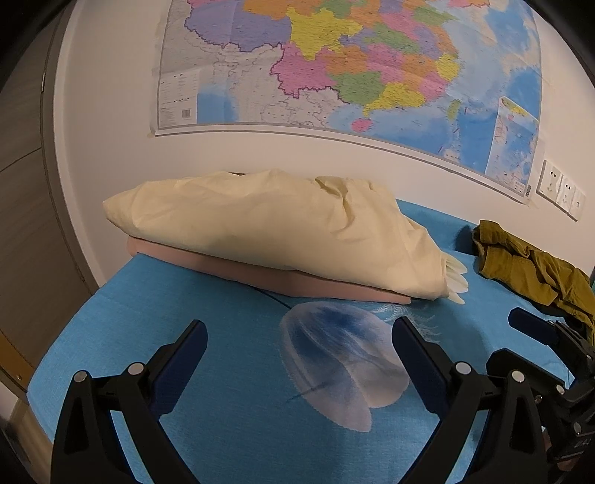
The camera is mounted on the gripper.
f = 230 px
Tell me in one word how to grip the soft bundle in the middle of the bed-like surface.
Gently
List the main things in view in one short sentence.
A cream folded cloth on a pink item, an olive cloth, a blue printed cover, a wall map, wall sockets and black gripper parts are in view.
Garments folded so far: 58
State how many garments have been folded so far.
58 garments
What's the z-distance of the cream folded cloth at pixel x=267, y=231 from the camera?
9.3 inches.
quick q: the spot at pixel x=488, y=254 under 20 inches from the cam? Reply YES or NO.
YES.
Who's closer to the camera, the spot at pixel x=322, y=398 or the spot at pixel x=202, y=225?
The spot at pixel x=322, y=398.
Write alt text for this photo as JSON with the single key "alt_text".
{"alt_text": "Folded fabric on a blue surface below a colourful wall map, with black gripper fingers in the foreground."}
